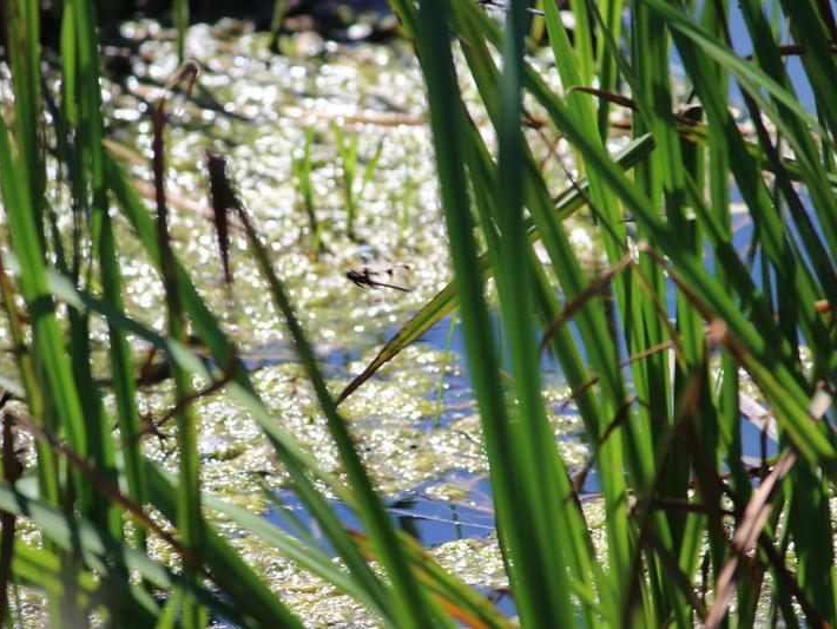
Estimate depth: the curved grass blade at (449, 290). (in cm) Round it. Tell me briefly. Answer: 106 centimeters or so.
